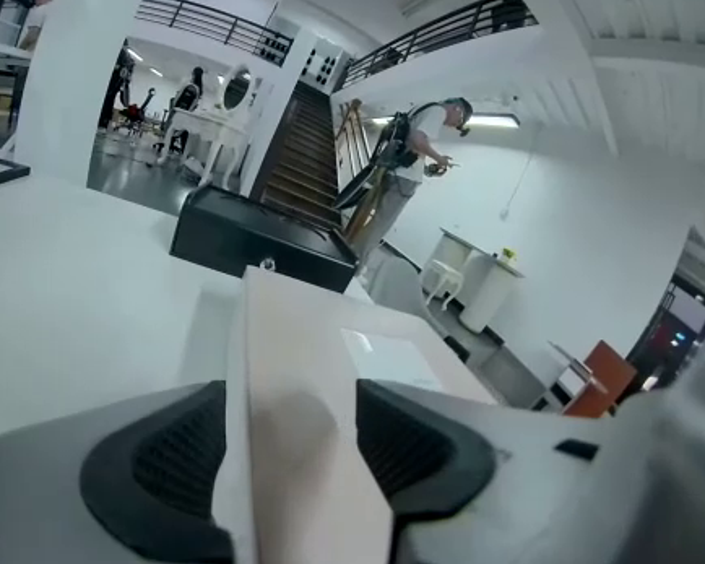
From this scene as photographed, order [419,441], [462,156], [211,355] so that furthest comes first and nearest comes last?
[462,156] → [211,355] → [419,441]

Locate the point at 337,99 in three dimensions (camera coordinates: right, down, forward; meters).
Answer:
(-0.168, -4.186, 4.855)

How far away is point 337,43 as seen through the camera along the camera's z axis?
16.680 feet

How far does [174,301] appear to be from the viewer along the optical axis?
0.204m

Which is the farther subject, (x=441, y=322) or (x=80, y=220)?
(x=441, y=322)

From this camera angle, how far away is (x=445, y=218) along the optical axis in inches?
142.44

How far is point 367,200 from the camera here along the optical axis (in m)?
1.820

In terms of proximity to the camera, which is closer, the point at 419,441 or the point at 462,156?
the point at 419,441

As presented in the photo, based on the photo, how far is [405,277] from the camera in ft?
3.106

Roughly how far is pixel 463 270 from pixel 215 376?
131.97 inches

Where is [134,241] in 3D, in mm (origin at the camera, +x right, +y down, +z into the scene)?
(-276, -49, 232)

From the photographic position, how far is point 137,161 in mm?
2092

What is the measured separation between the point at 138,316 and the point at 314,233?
0.290m

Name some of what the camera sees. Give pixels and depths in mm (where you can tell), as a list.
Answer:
- black case (260,244): 285 mm
- flat pink box (293,390)

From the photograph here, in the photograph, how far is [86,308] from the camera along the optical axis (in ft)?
0.430

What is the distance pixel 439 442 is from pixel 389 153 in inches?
70.57

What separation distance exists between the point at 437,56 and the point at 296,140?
2498 millimetres

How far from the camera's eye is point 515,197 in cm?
284.9
